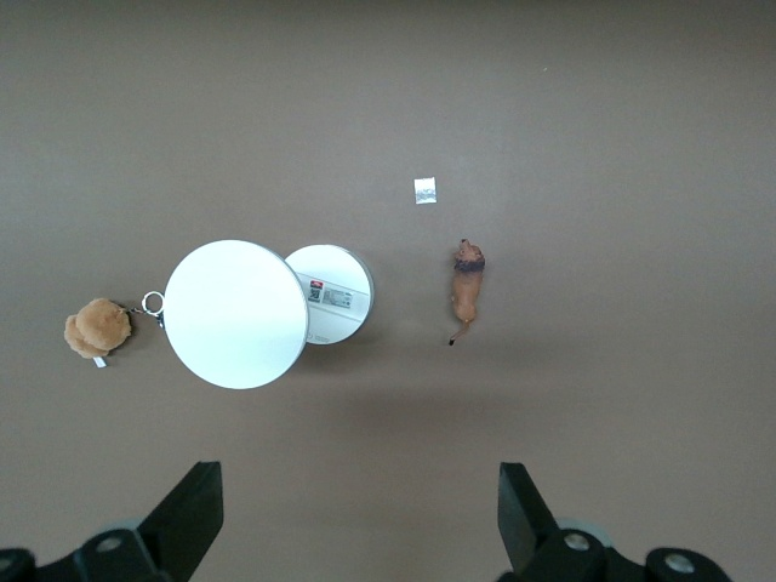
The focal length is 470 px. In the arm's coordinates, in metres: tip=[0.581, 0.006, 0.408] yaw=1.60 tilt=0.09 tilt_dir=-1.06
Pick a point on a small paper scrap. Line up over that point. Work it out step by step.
Small paper scrap: pixel (424, 184)
Spot straight below the gripper: (410, 303)
Offset right in the image ≈ 0.019 m
Offset up in the image ≈ 0.142 m
Image right, in the arm's axes = (cos(yaw), sin(yaw)) = (cos(1.60), sin(1.60)) = (-0.029, 1.000)
Image up, in the arm's axes = (-sin(yaw), cos(yaw)) = (-1.000, -0.029)
Move = offset right * image right + offset up * image up = 0.019 * (-0.029, 1.000) + 0.142 * (-1.000, -0.029) = (-0.143, 0.015) m
Goal = tip + move = (0.581, 0.006) + (-0.143, 0.015) = (0.438, 0.021) m
Length of the move = sqrt((-0.143)^2 + 0.015^2) = 0.144 m
Lined up already (within 0.02 m)? 0.144 >= 0.02, so no
